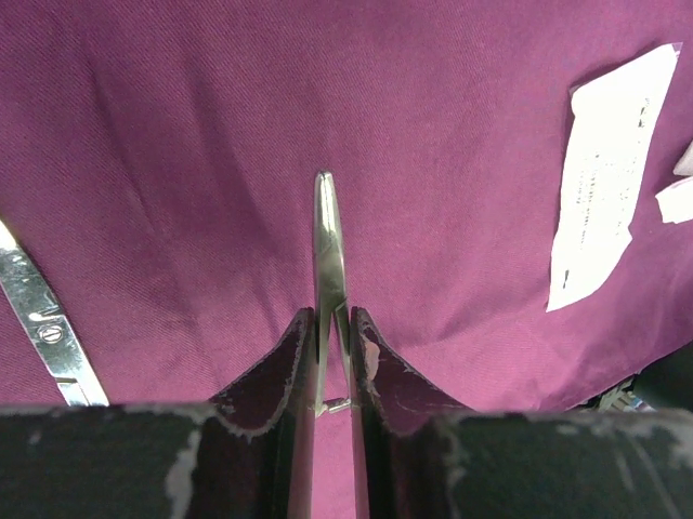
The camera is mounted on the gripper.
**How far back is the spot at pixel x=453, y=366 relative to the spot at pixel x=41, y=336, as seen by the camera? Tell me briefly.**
Depth difference is 11.7 cm.

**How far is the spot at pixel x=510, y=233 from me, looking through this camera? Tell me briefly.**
The depth is 21.2 cm.

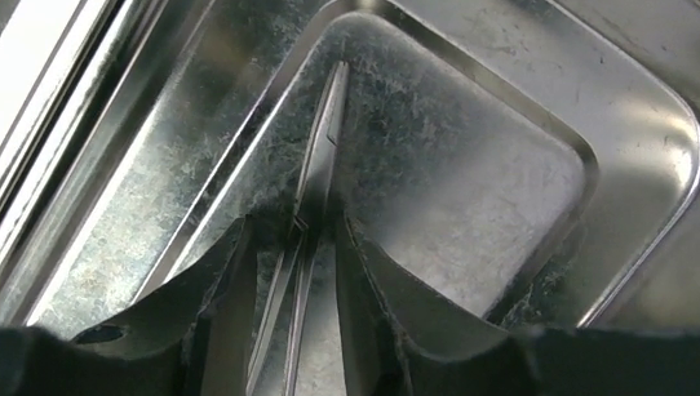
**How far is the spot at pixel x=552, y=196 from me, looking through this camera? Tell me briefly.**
The depth is 16.7 cm.

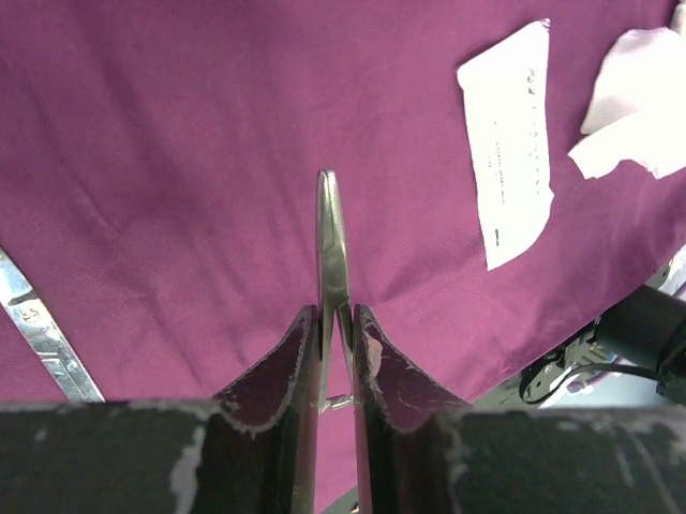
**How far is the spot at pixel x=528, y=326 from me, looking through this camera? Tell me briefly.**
The depth is 33.9 cm.

